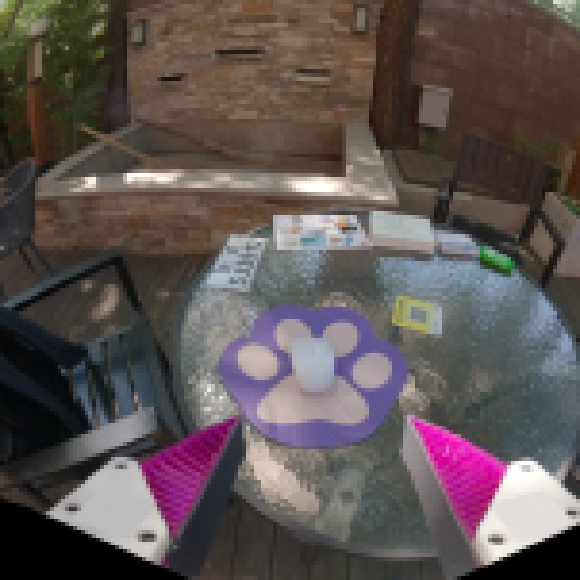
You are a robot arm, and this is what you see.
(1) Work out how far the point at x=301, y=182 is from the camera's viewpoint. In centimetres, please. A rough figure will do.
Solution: 165 cm or so.
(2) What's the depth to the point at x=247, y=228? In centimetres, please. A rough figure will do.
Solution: The camera is 175 cm from the point at x=247, y=228.
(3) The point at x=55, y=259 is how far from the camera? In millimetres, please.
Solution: 1912 mm from the camera.
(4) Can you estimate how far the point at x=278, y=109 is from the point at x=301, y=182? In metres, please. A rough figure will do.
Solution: My estimate is 1.81 m.
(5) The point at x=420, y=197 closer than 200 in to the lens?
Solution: Yes
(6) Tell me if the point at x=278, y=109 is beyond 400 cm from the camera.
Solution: No
